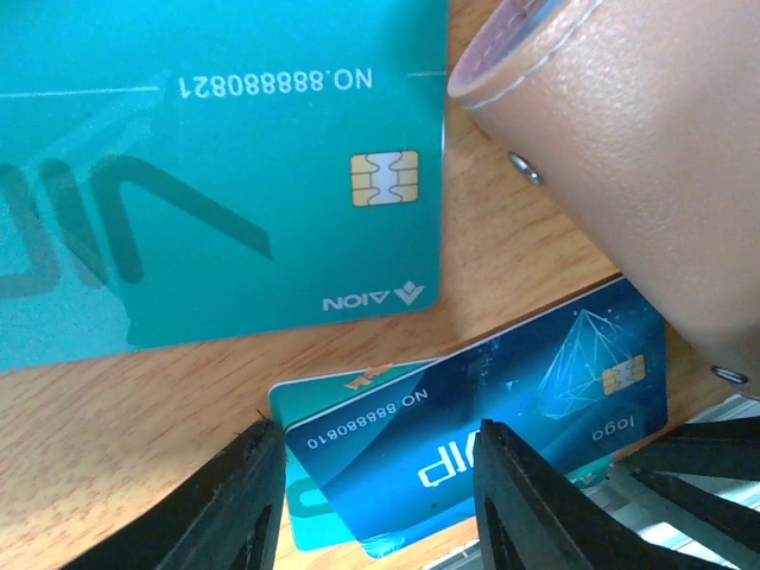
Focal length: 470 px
Q1. With x counting up from the image's left edge, would assigning the blue VIP card near column 574, row 377's x to the large teal VIP card near column 222, row 166 by mistake give an x that is too small or too large?
A1. too large

Q2. Should a person facing the camera turn left to look at the blue VIP card near column 574, row 377?
A2. yes

Q3. If a function returns true when its first argument is nearer the camera, does `check(the blue VIP card near column 574, row 377, the large teal VIP card near column 222, row 166)` return true?
A3. no

Q4. If a flash went off at the camera, which object would its light reach last, the large teal VIP card near column 222, row 166 or the blue VIP card near column 574, row 377?
A4. the blue VIP card

